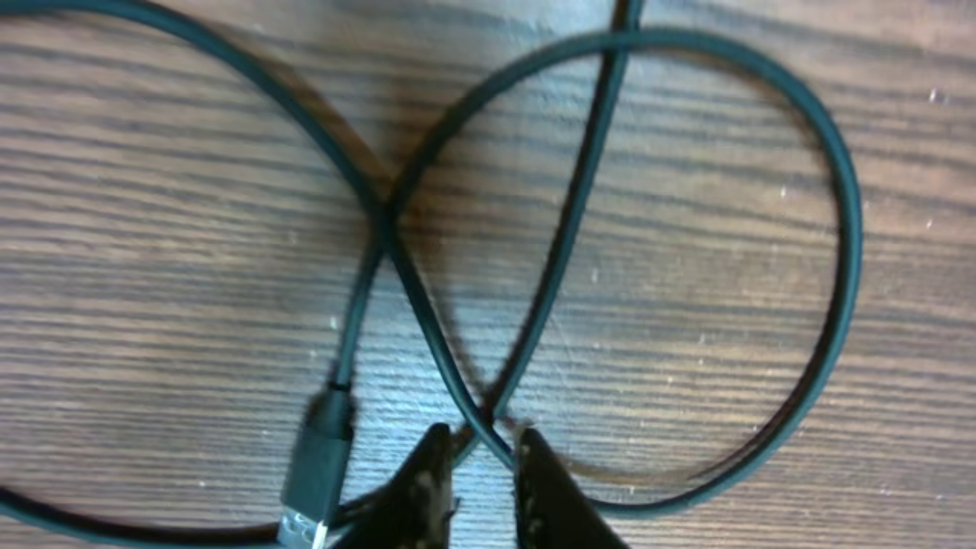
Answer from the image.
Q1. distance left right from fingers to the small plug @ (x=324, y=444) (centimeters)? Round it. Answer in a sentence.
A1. The left/right gap between the gripper fingers and the small plug @ (x=324, y=444) measures 4 cm to the left.

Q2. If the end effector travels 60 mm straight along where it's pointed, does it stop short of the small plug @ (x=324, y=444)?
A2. No.

